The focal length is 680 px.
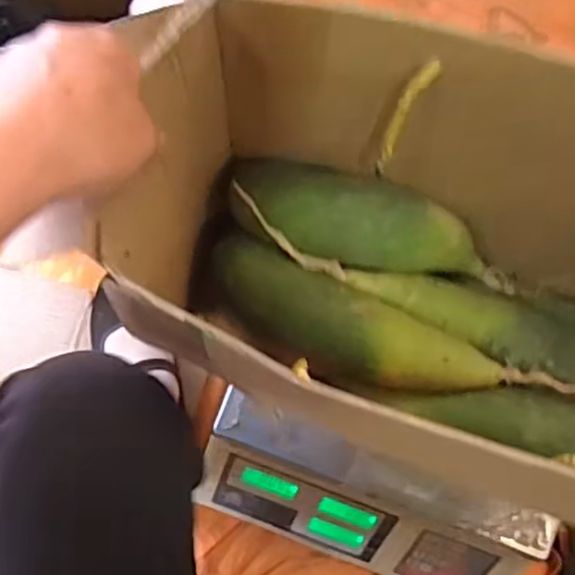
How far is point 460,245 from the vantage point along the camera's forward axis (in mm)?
508

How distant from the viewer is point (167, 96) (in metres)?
0.37

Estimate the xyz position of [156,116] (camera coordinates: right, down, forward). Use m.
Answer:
(-0.070, -0.083, 0.369)

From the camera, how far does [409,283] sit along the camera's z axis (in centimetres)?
50.0

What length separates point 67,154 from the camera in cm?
28.5

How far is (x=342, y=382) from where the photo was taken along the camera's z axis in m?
0.50

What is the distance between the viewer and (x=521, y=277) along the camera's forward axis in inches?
21.66

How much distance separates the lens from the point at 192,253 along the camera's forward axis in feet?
1.74

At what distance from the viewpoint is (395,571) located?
0.70 metres

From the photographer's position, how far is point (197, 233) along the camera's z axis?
1.716 feet

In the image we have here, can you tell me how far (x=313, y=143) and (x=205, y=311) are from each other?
14.5 centimetres

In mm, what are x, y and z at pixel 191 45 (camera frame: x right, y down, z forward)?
(-50, -112, 361)

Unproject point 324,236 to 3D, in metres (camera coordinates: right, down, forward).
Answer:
(0.020, -0.029, 0.479)

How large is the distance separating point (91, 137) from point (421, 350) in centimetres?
25.1
